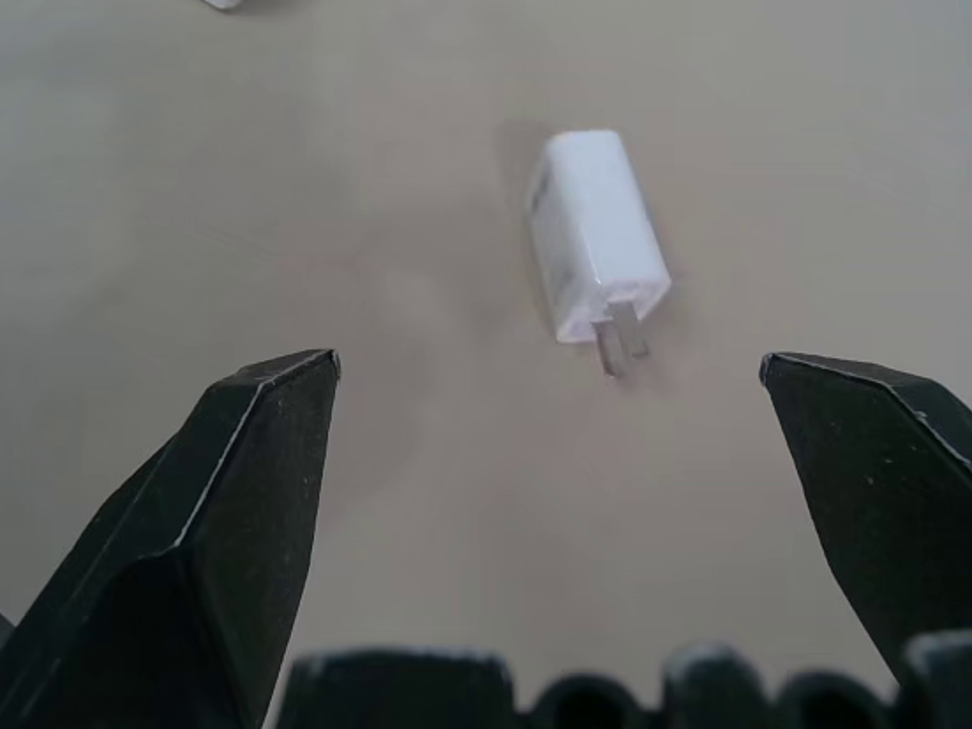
Actual length of the white charger at (600,260), please.
Answer: 7.0 centimetres
Looking at this photo, what's the depth of the white charger at (600,260)?
Answer: 17.9 centimetres
